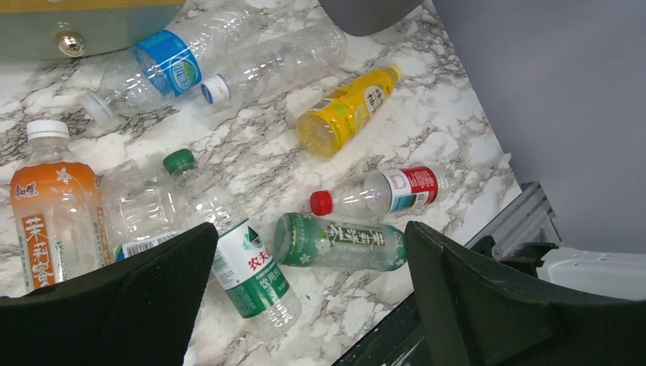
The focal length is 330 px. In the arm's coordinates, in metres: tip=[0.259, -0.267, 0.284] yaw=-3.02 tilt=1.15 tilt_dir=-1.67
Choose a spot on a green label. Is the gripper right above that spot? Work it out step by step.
Green label: at (257, 293)
Going straight down, the gripper lands at: (214, 249)
Error right in the picture ≈ 0.037 m
Error up in the picture ≈ -0.048 m
Picture right, in the arm's axes = (cos(yaw), sin(yaw)) = (cos(-3.02), sin(-3.02)) = (-0.993, -0.121)
Picture up, in the arm's axes = (-sin(yaw), cos(yaw)) = (0.121, -0.993)
Move = error right × picture right + error up × picture up = 0.037 × (-0.993, -0.121) + (-0.048) × (0.121, -0.993) = (-0.043, 0.043) m
Target = tip + move = (0.259, -0.267) + (-0.043, 0.043) = (0.216, -0.224) m
Distance to move = √((-0.043)² + 0.043²) = 0.061 m
Lined up (within 0.02 m)? 0.061 ≥ 0.02, so no
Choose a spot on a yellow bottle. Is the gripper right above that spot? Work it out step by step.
Yellow bottle: at (330, 123)
Going straight down, the gripper lands at: (214, 249)
Error right in the picture ≈ 0.117 m
Error up in the picture ≈ 0.152 m
Picture right, in the arm's axes = (cos(yaw), sin(yaw)) = (cos(-3.02), sin(-3.02)) = (-0.993, -0.121)
Picture up, in the arm's axes = (-sin(yaw), cos(yaw)) = (0.121, -0.993)
Move = error right × picture right + error up × picture up = 0.117 × (-0.993, -0.121) + 0.152 × (0.121, -0.993) = (-0.098, -0.165) m
Target = tip + move = (0.259, -0.267) + (-0.098, -0.165) = (0.161, -0.432) m
Distance to move = √((-0.098)² + (-0.165)²) = 0.192 m
Lined up (within 0.02 m)? 0.192 ≥ 0.02, so no
